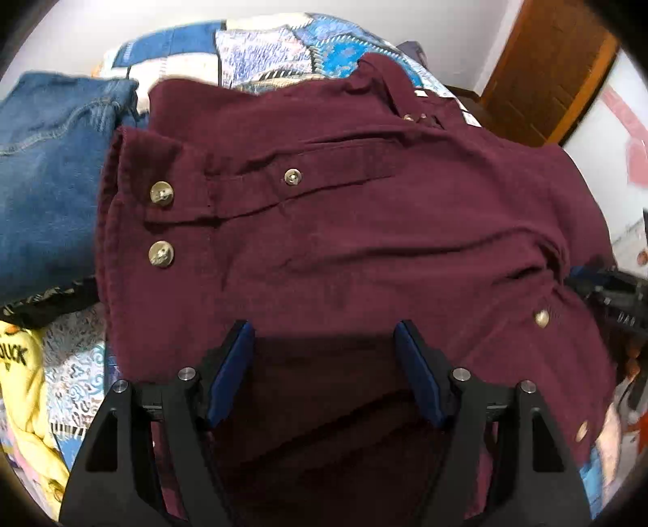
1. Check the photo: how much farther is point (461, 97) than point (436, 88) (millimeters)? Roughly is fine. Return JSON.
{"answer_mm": 1074}
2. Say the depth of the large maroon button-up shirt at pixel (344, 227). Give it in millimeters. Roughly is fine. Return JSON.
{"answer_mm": 127}
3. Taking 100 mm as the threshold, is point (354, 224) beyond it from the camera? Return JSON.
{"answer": true}
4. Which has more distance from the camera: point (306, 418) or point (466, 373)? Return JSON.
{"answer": "point (306, 418)"}
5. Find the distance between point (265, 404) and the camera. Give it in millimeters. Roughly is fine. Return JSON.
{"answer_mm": 89}
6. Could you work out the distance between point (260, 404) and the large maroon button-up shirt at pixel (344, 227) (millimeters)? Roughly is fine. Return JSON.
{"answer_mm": 94}
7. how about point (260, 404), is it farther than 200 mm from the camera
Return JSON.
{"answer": false}
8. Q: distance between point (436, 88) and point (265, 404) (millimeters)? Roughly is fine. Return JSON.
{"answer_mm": 560}
